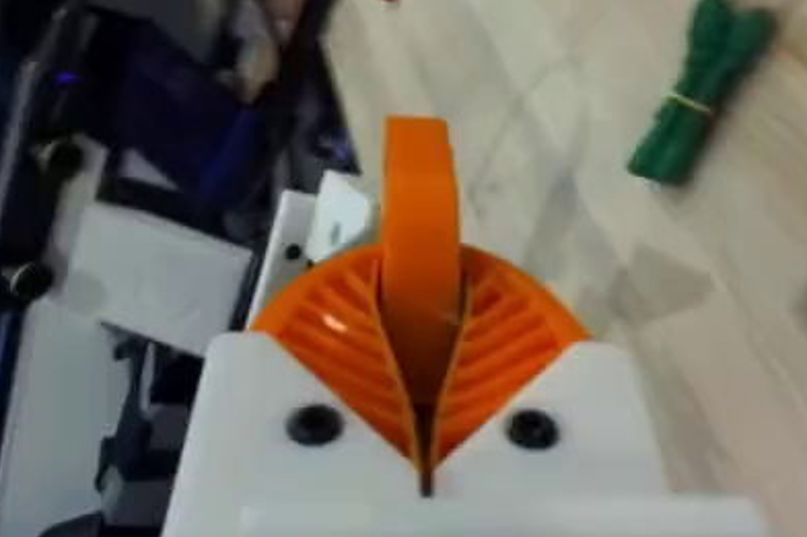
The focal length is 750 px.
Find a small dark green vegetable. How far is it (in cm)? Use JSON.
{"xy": [696, 83], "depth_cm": 37.1}
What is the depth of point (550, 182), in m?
0.490
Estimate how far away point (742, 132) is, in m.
0.365
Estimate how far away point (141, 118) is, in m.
1.220
